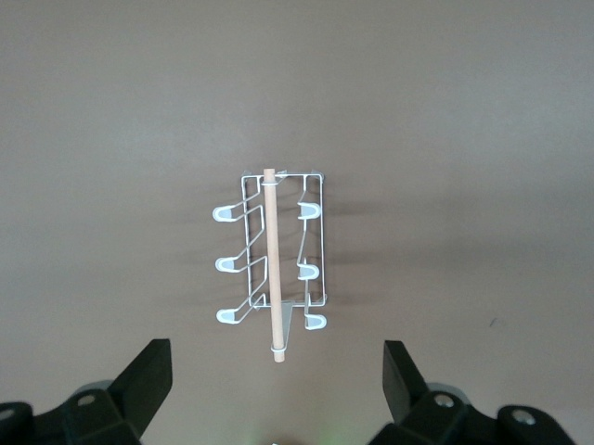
- How far are the tips of the gripper jaws from the dowel at (269, 171)?
A: 502 millimetres
B: 170 millimetres
C: 293 millimetres
- C
